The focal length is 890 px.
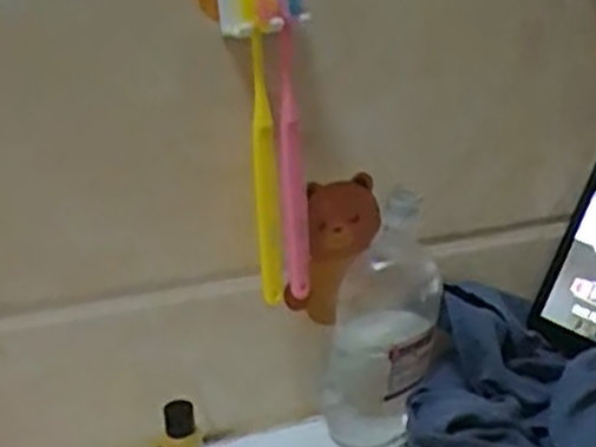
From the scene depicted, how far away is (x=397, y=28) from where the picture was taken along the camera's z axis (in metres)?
0.52

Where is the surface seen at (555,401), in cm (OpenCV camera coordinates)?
(15.8, 11.0, 53.9)

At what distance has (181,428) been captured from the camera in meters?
0.51

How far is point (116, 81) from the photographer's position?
0.47m

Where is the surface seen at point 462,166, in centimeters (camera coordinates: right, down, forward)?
(10.7, -3.7, 57.6)

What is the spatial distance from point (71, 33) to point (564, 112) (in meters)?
0.33

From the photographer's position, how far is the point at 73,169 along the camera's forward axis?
1.632 ft

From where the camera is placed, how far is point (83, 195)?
0.52 metres

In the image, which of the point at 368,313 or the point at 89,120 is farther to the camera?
the point at 368,313

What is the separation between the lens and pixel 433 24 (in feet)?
1.72

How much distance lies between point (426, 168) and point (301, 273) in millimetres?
112

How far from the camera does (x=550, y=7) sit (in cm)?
55.4

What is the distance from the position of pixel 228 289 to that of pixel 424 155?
149 millimetres

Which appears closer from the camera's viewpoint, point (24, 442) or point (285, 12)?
point (285, 12)

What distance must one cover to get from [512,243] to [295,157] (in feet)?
0.64

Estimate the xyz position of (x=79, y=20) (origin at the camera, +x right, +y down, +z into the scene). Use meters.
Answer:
(-0.098, -0.091, 0.406)

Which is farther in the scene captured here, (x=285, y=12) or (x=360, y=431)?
(x=360, y=431)

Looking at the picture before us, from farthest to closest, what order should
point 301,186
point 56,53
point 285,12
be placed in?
point 301,186 > point 285,12 > point 56,53

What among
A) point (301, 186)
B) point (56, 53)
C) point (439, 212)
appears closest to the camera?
point (56, 53)

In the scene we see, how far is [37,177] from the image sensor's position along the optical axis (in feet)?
1.56

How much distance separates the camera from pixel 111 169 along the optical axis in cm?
53.3

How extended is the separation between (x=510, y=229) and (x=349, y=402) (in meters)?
0.17

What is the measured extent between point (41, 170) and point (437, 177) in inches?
9.64
